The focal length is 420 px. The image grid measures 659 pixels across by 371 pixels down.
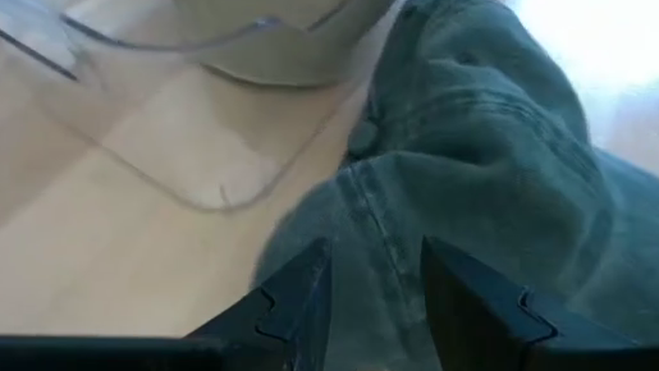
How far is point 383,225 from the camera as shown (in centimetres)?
13.3

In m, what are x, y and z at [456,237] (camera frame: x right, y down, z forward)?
(0.041, 0.017, 0.136)

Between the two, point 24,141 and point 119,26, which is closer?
point 24,141

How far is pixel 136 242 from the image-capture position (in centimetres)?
18.8

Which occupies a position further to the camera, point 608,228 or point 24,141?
point 24,141

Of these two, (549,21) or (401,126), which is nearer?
(401,126)

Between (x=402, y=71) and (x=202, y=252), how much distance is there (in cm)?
12.1

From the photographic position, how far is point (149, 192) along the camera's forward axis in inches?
7.94

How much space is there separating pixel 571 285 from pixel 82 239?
202 mm

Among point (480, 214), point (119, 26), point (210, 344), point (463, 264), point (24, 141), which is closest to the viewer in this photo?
point (210, 344)

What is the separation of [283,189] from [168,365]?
0.175m

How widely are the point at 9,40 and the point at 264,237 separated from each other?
204 millimetres

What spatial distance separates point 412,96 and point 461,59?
0.026 m

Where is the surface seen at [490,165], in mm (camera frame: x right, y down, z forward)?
(53, -7, 137)

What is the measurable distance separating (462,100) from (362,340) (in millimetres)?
91

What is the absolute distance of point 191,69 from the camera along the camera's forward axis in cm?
24.6

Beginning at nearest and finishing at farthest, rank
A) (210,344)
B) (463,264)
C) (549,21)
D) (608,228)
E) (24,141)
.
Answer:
(210,344) → (463,264) → (608,228) → (24,141) → (549,21)

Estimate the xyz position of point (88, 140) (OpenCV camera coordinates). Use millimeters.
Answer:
(-126, -24, 214)

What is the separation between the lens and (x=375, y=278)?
0.435 ft

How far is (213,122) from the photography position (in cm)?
22.8

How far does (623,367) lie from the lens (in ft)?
0.137

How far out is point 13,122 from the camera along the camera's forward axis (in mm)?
215

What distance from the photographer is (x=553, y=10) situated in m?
0.314
